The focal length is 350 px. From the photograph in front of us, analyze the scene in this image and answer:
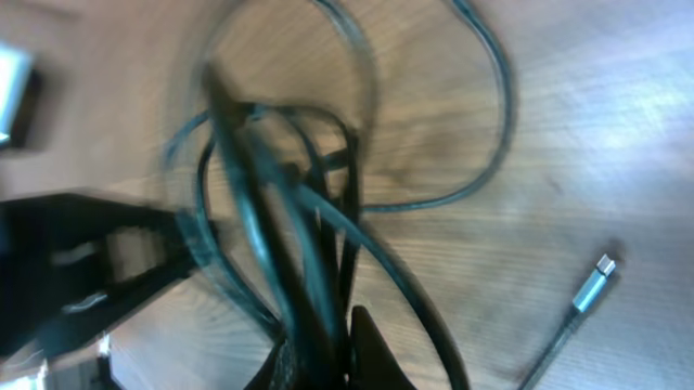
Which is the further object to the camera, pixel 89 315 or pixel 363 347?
pixel 89 315

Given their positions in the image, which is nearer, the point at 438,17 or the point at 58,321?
the point at 58,321

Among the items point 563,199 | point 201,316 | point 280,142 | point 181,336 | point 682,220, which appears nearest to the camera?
point 682,220

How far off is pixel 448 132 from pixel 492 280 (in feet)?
0.283

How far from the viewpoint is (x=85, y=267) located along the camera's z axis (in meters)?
0.151

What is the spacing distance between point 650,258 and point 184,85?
453 mm

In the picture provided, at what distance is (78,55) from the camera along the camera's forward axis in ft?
2.518

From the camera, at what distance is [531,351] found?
181mm

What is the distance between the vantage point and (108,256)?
0.157 metres

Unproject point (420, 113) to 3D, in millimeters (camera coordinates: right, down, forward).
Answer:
(46, -49, 215)

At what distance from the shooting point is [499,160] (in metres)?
0.185

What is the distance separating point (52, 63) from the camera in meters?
0.764

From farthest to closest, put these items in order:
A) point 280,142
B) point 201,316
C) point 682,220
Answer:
point 201,316
point 280,142
point 682,220

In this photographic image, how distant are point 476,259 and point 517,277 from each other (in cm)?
2.3

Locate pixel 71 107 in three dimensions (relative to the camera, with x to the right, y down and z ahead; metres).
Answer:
(-0.614, -0.192, 0.783)

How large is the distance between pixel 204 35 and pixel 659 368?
447mm

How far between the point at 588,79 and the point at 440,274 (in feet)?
0.415

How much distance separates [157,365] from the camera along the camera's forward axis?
57.3cm

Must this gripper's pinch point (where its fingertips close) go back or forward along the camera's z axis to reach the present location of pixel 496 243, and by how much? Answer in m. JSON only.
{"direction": "forward", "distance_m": 0.095}

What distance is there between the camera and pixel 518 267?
7.19 inches

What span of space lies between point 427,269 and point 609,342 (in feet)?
0.309

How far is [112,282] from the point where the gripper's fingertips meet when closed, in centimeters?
12.2

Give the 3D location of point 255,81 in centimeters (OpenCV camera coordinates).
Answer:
(-8.2, -10.4, 32.7)

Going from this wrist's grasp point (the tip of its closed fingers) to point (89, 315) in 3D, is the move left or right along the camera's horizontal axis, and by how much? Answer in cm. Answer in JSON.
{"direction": "left", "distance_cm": 10.8}

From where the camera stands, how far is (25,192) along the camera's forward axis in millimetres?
717

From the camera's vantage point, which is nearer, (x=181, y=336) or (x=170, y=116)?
(x=170, y=116)

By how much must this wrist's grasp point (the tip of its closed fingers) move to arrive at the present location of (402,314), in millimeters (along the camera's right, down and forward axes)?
(40, 46, 140)
